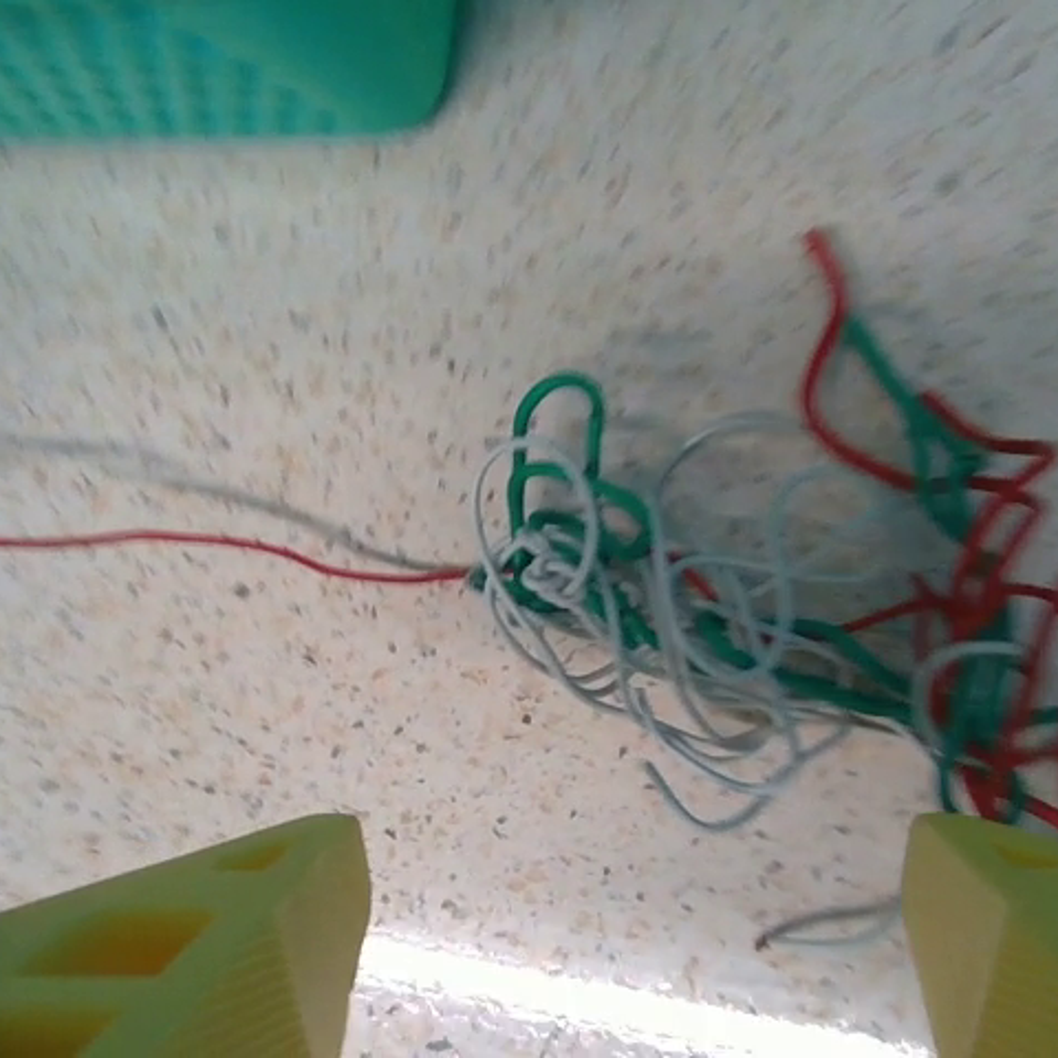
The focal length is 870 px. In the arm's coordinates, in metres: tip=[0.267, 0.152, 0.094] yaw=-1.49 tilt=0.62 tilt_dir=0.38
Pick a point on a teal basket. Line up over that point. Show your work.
Teal basket: at (5, 67)
Going straight down, the gripper lands at: (721, 762)
Gap right in the picture ~ -0.129 m
Gap up in the picture ~ 0.136 m
Picture right, in the arm's axes = (cos(yaw), sin(yaw)) = (cos(-1.49), sin(-1.49)) = (0.081, -0.997)
Picture up, in the arm's axes = (-sin(yaw), cos(yaw)) = (0.997, 0.081)
Move = gap right * picture right + gap up * picture up = -0.129 * (0.081, -0.997) + 0.136 * (0.997, 0.081) = (0.125, 0.140) m
New position = tip + move = (0.267, 0.152) + (0.125, 0.140) = (0.392, 0.292) m
Length of the move = sqrt(0.125**2 + 0.140**2) = 0.188 m
Lined up before the move (within 0.02 m)? 0.188 >= 0.02, so no
